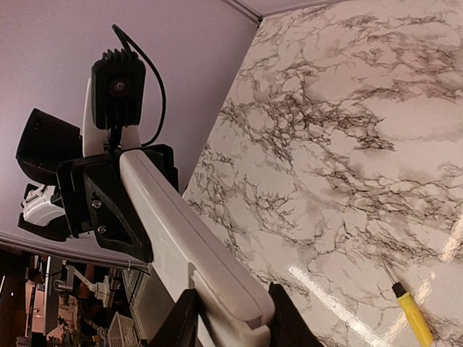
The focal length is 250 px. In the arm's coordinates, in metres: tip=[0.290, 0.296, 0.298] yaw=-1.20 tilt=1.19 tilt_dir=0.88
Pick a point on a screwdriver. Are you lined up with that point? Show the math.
Screwdriver: pixel (414, 316)
Spot straight below the gripper: (398, 274)
Offset right in the picture ≈ 0.020 m
Offset up in the picture ≈ -0.058 m
Picture right, in the arm's axes = (cos(yaw), sin(yaw)) = (cos(-1.20), sin(-1.20)) = (0.362, -0.932)
Picture up, in the arm's axes = (-sin(yaw), cos(yaw)) = (0.932, 0.362)
Move = offset right × picture right + offset up × picture up = 0.020 × (0.362, -0.932) + (-0.058) × (0.932, 0.362) = (-0.047, -0.040) m
Goal = tip + move = (0.290, 0.296) + (-0.047, -0.040) = (0.243, 0.256) m
Distance to move = √((-0.047)² + (-0.040)²) = 0.062 m
Lined up (within 0.02 m)? 0.062 ≥ 0.02, so no
